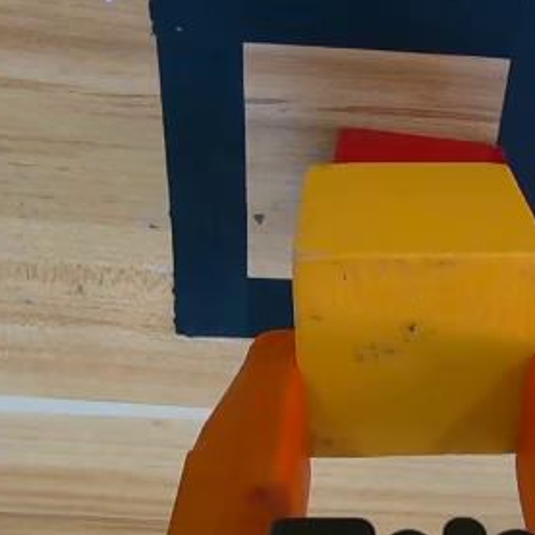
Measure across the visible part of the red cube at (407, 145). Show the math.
True size ≈ 4.0 cm
Endpoints: (335, 145), (497, 145)
Apparent size = 497 - 335 = 162 px
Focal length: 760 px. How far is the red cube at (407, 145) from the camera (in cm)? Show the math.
Depth = focal length * true size / apparent size = 760 * 4.0 / 162 = 18.8 cm
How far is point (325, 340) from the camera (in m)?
0.12
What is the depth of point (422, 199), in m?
0.13
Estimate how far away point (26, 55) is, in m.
0.17
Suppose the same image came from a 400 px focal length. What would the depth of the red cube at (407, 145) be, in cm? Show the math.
Depth = focal length * true size / apparent size = 400 * 4.0 / 162 = 9.9 cm
